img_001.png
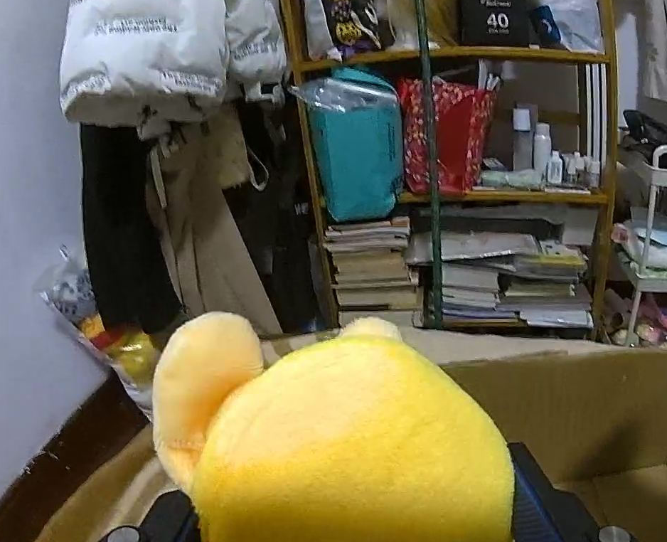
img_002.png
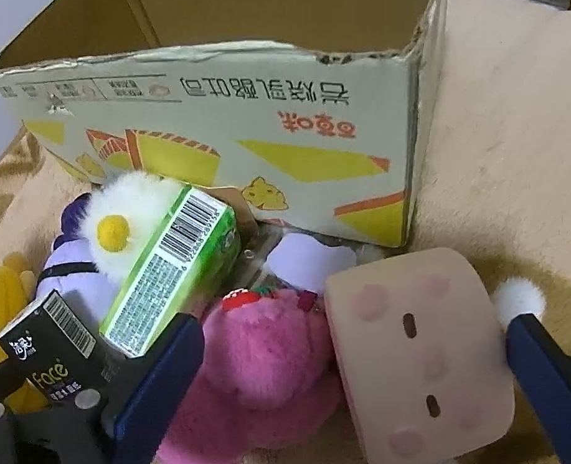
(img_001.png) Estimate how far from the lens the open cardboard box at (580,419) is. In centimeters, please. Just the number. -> 22
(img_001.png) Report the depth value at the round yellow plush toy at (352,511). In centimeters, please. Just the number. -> 7
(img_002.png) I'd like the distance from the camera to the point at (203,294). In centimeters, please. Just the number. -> 17
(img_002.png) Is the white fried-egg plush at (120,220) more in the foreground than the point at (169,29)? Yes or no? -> Yes
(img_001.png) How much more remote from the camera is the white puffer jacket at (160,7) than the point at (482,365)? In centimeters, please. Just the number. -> 36
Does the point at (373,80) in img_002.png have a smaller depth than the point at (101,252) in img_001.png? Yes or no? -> Yes
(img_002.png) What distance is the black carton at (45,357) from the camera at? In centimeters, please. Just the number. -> 15
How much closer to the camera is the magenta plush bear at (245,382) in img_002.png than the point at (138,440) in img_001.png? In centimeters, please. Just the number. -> 27
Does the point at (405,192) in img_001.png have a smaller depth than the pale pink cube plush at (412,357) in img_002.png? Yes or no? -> No
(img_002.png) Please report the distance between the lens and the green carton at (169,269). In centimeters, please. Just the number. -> 15
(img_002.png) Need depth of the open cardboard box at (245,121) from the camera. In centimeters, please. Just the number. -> 13
